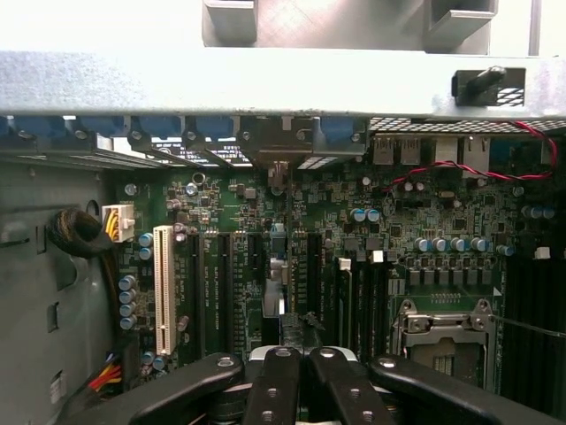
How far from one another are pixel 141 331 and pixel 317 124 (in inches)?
7.75

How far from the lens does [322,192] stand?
24.1 centimetres

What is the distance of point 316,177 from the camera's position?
240mm

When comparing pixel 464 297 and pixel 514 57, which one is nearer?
pixel 514 57

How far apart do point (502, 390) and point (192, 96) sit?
29.5cm

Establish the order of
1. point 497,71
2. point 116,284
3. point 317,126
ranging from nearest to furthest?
point 497,71
point 317,126
point 116,284

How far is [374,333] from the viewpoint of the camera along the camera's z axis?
0.806ft

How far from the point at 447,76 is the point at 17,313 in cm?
19.5

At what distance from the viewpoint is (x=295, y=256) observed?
24.3cm

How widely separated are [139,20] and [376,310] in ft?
0.879

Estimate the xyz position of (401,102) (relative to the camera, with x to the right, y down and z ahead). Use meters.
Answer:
(0.031, -0.030, 0.090)

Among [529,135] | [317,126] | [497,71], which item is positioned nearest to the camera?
[497,71]

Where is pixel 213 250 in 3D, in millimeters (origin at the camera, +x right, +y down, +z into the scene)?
(-48, 23, 242)

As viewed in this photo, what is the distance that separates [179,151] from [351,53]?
0.094 m

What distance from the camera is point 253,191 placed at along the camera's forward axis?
0.240 meters

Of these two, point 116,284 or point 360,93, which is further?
point 116,284

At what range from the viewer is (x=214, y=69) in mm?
88

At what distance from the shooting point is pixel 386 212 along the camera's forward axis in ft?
0.797

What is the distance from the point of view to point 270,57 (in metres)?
0.088

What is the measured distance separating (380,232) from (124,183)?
0.180 metres

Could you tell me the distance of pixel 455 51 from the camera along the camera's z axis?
0.253m

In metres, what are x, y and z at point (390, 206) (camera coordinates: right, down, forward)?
(0.075, -0.007, 0.243)
